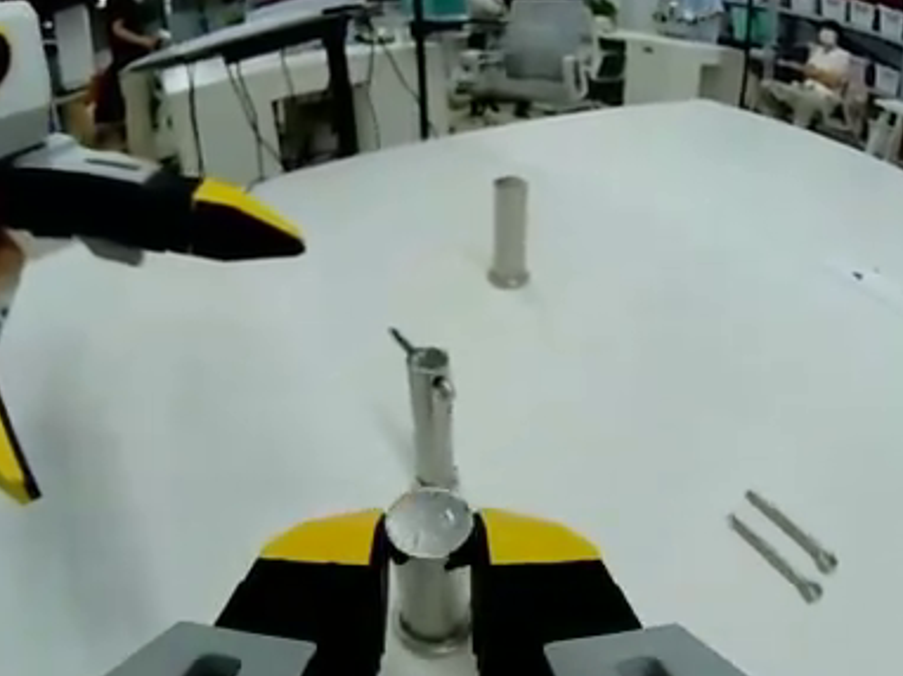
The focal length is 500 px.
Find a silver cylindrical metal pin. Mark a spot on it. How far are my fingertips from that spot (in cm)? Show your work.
Where the fingertips would meet: pixel (431, 521), depth: about 12.5 cm
Silver cylindrical metal pin: pixel (511, 192), depth: about 27.0 cm
Ahead = object depth - fingertip depth = 27.0 - 12.5 = 14.5 cm
Right of the fingertips: about 4.8 cm
Down from the fingertips: about -11.7 cm
Distance = sqrt(ahead^2 + right^2 + down^2) = sqrt(14.5^2 + 4.8^2 + (-11.7)^2) = 19.2 cm
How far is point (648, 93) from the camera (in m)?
2.945
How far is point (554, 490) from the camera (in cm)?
17.5
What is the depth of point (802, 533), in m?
0.133
